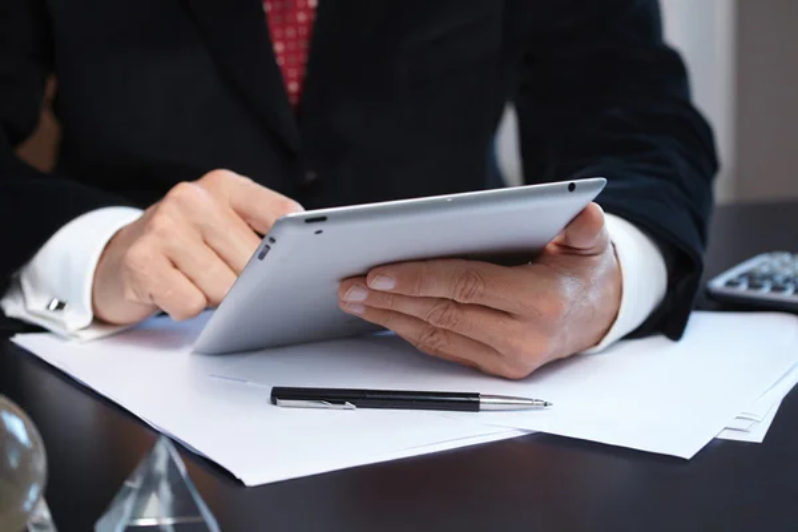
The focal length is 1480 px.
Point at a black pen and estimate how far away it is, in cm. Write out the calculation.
Location: (399, 399)
Opposite edges: (271, 397), (551, 404)
Span in pixels = sqrt((551 - 271)**2 + (404 - 397)**2) = 280 px
Real span ~ 13.7 cm
Distance from the camera = focal length * real span / span in pixels = 1480 * 13.7 / 280 = 72.4 cm
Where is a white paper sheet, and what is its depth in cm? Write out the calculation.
Location: (241, 407)
Opposite edges: (13, 339), (516, 435)
Span in pixels = sqrt((516 - 13)**2 + (435 - 339)**2) = 512 px
Real span ~ 24.5 cm
Distance from the camera = focal length * real span / span in pixels = 1480 * 24.5 / 512 = 70.8 cm
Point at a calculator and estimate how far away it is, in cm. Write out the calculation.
Location: (760, 282)
Opposite edges: (708, 289), (797, 278)
Span in pixels = sqrt((797 - 708)**2 + (289 - 278)**2) = 90 px
Real span ~ 5.6 cm
Distance from the camera = focal length * real span / span in pixels = 1480 * 5.6 / 90 = 92.1 cm
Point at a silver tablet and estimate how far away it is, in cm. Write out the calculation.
Location: (374, 241)
Opposite edges: (194, 349), (605, 181)
Span in pixels = sqrt((605 - 194)**2 + (349 - 181)**2) = 444 px
Real span ~ 21.7 cm
Distance from the camera = focal length * real span / span in pixels = 1480 * 21.7 / 444 = 72.3 cm
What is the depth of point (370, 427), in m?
0.696
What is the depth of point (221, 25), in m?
1.077
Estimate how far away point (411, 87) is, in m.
1.162
